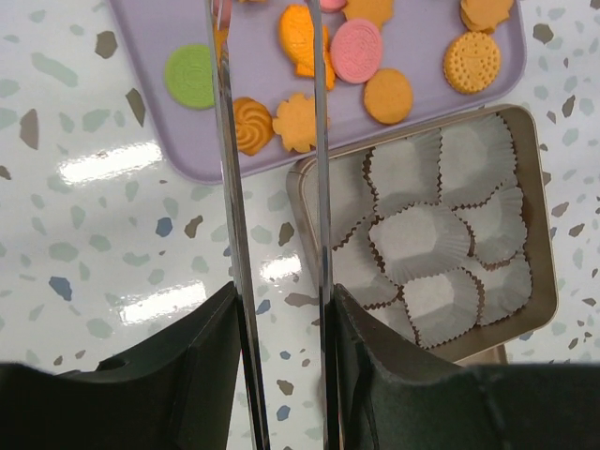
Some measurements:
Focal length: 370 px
**Question:** What 3D move in camera directions (left/right, up/down, forward/back) takes the square metal tin near (542, 216) to the position of the cookies near (356, 51)? Report lengths in mm. Count right and down and forward as positive. Return JSON.
**Answer:** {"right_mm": -150, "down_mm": -122, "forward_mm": -16}

**Question:** To line up with the gripper, should the lilac tray near (192, 141) travel right or left across the picture? Return JSON.
**Answer:** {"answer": "right"}

**Question:** Moving the square metal tin near (542, 216) toward the lilac tray near (192, 141): up or down, as seen in the picture? Return JSON.
**Answer:** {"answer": "up"}

**Question:** Would 62 mm of travel straight ahead put the fingertips further forward than the lilac tray near (192, 141)? Return JSON.
**Answer:** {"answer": false}

